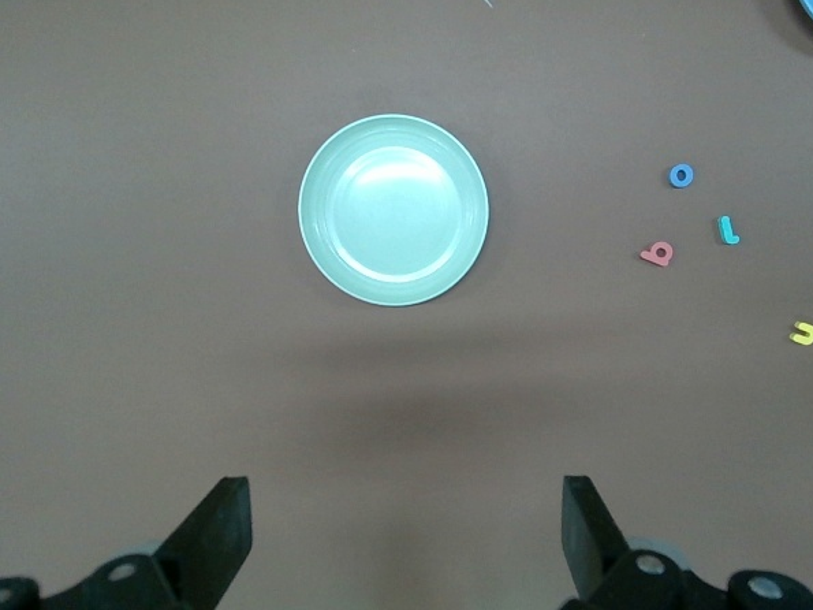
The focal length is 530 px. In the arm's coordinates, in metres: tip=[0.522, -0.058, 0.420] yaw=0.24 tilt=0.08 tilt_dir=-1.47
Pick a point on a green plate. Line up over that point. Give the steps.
Green plate: pixel (392, 205)
Where the gripper would land: (436, 280)
Gap right in the picture ≈ -0.045 m
Gap up in the picture ≈ 0.080 m
Picture right, in the arm's axes = (cos(yaw), sin(yaw)) = (cos(0.24), sin(0.24)) = (0.971, 0.238)
Picture up, in the arm's axes = (-sin(yaw), cos(yaw)) = (-0.238, 0.971)
Move = gap right × picture right + gap up × picture up = -0.045 × (0.971, 0.238) + 0.080 × (-0.238, 0.971) = (-0.063, 0.067) m
Goal = tip + move = (0.522, -0.058) + (-0.063, 0.067) = (0.459, 0.009) m
Length of the move = √((-0.063)² + 0.067²) = 0.092 m
Lined up to begin with (within 0.02 m)? 0.092 ≥ 0.02, so no
